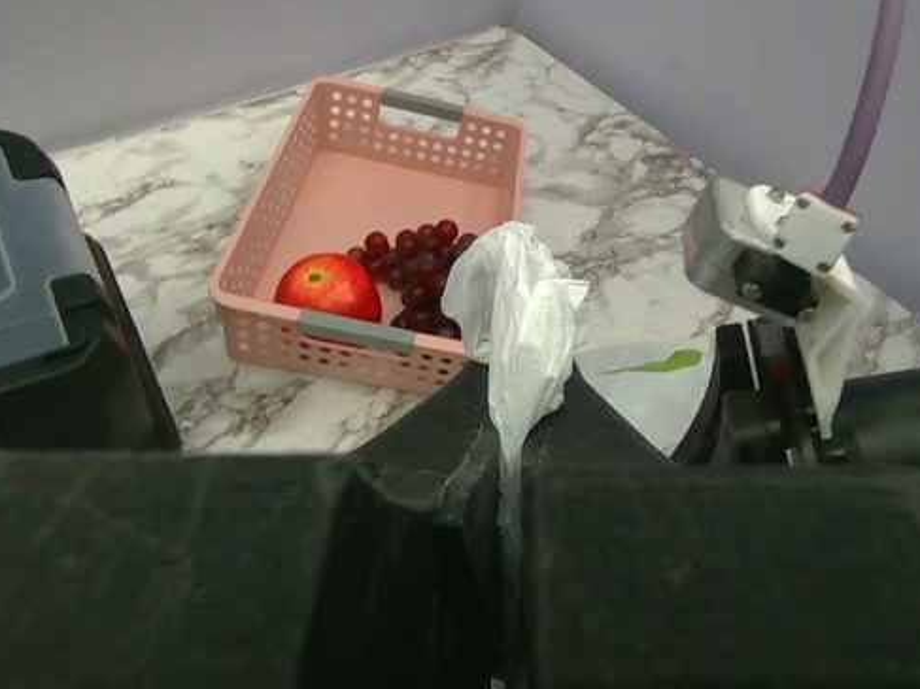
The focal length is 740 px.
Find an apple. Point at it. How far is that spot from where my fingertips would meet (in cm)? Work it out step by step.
Where the fingertips would meet: at (526, 338), depth ≈ 14.9 cm
Apple: at (329, 282), depth ≈ 53.9 cm
Ahead = object depth − fingertip depth = 53.9 − 14.9 = 39.0 cm
Right of the fingertips ≈ -16.1 cm
Down from the fingertips ≈ 0.8 cm
Straight-line distance = √(ahead² + right² + down²) = √(39.0² + (-16.1)² + 0.8²) = 42.2 cm
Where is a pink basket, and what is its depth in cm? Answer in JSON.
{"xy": [350, 174], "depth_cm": 73.7}
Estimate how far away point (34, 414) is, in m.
0.306
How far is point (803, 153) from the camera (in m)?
0.865
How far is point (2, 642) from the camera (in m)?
0.029
